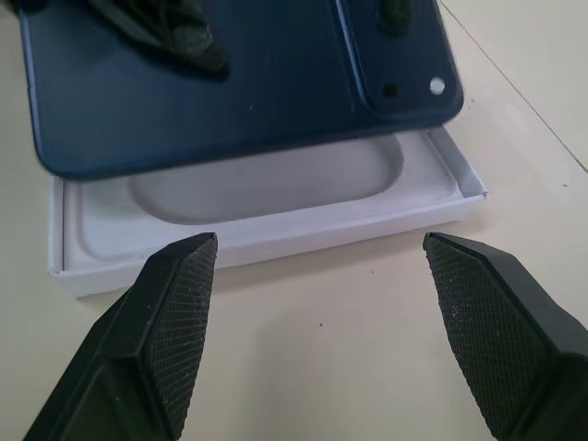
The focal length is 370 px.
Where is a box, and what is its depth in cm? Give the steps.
Location: (275, 216)
Edges: (49, 239), (482, 183)
Apparent size = sqrt((482 - 49)**2 + (239 - 183)**2) = 437 px
Real size ~ 20.1 cm
Distance = focal length * real size / apparent size = 370 * 20.1 / 437 = 17.0 cm
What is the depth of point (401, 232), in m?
0.18
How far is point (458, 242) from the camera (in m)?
0.09
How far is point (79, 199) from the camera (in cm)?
16.1
